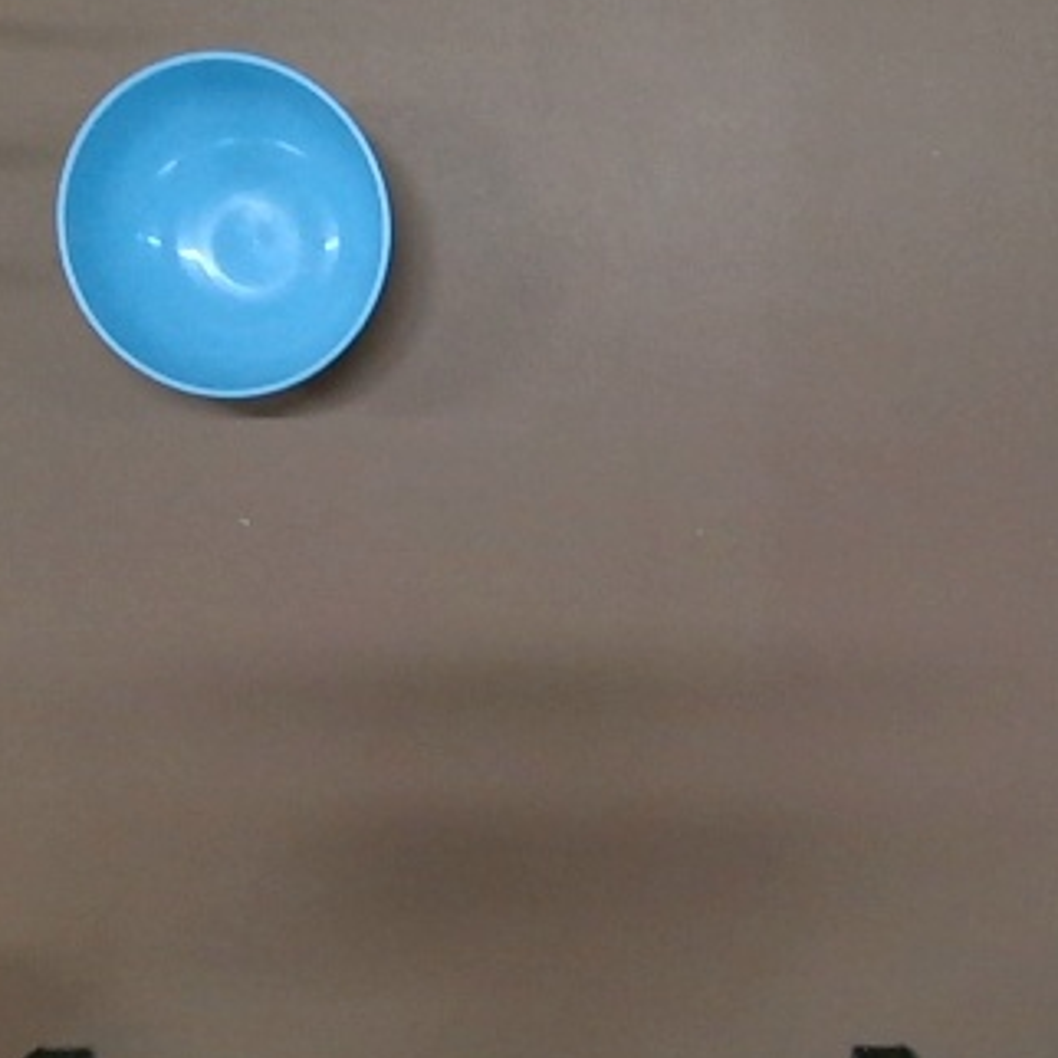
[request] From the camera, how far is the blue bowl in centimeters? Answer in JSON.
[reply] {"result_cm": 54.4}
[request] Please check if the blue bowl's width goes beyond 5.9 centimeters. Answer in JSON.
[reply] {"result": true}
